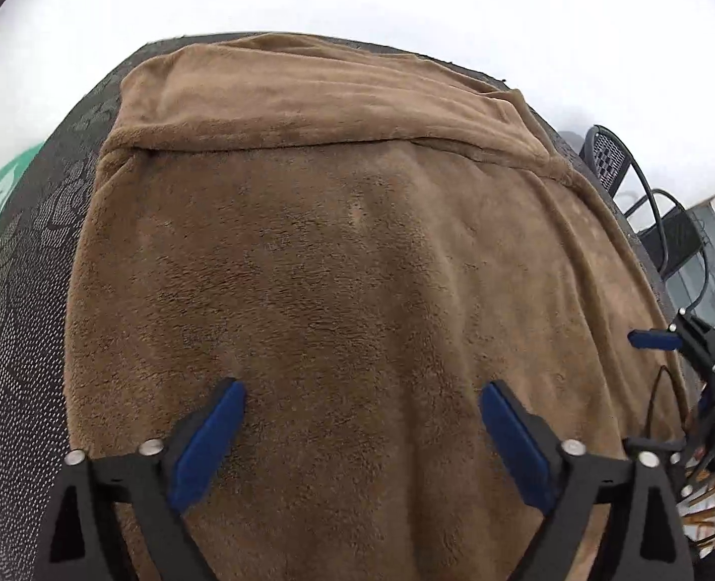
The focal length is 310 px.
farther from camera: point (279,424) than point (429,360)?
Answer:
No.
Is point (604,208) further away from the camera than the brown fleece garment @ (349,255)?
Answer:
Yes.
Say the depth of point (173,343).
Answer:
About 10.6 centimetres.
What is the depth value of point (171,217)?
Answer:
About 13.3 centimetres.
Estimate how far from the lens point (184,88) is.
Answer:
About 16.8 centimetres.
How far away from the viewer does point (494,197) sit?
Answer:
About 21.0 centimetres.
